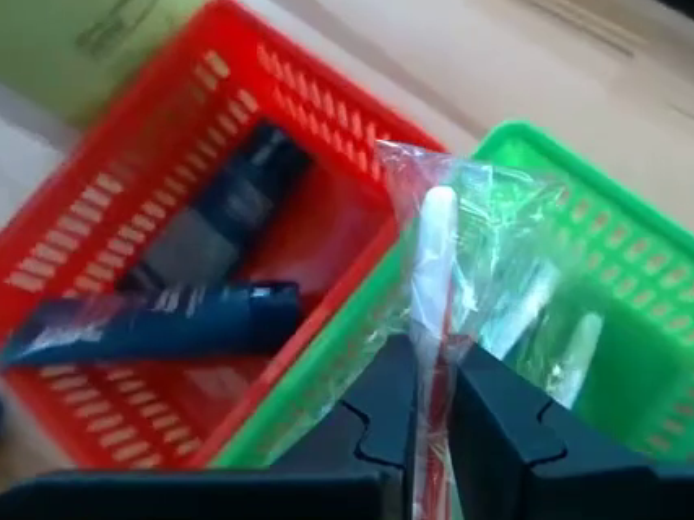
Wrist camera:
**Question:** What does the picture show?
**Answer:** A black gripper holds a slim item in clear plastic above a red basket with dark blue tubes and a green basket with more wrapped items.

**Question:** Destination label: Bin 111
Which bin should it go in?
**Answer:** Bin 111

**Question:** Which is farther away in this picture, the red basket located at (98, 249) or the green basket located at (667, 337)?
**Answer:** the red basket

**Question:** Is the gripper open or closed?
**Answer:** It is closed on a plastic-wrapped item.

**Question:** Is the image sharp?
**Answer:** No, it is rather blurry.

